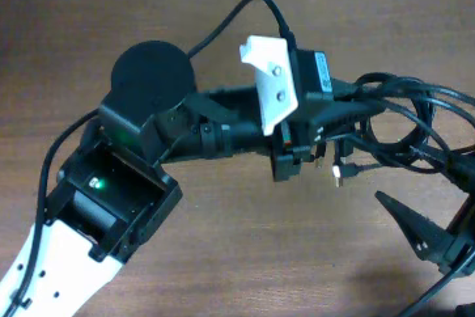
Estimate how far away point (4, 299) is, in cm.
42.0
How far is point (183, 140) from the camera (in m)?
0.47
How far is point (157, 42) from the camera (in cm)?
41.4
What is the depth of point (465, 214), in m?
0.57
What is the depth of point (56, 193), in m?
0.45
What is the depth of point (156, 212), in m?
0.45
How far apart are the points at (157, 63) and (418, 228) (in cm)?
27.8
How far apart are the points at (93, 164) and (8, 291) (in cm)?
10.7
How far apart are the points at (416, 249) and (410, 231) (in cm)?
1.9
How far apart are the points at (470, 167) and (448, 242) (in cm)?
7.5
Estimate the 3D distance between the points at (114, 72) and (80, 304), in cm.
18.0
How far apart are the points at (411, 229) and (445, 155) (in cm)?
7.7
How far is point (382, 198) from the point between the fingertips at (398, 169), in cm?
3.3
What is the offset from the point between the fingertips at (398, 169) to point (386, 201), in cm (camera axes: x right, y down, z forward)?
-1.4, 2.8, -1.4
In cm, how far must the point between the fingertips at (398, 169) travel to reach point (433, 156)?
3.9
